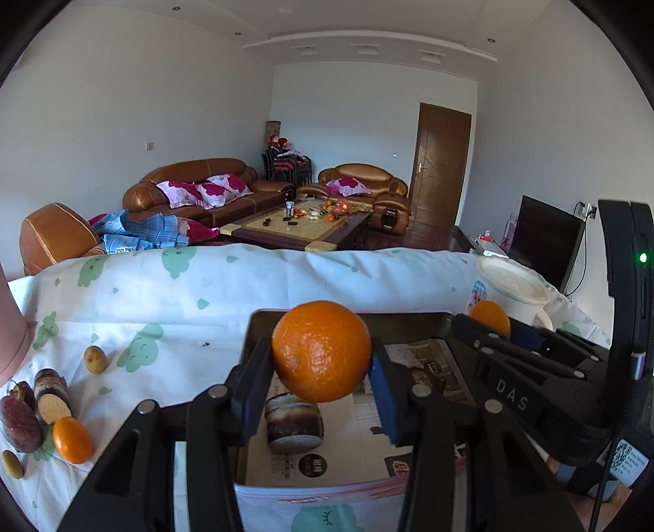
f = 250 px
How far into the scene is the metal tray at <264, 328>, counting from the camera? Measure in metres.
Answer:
0.22
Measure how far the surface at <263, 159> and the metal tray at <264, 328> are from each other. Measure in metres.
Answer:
4.42
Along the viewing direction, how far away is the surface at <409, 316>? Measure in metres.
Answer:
0.23
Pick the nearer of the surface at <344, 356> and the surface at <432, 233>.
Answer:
surface at <344, 356>
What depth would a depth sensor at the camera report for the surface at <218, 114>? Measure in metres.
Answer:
2.75
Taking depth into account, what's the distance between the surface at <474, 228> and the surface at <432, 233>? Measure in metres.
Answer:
0.73
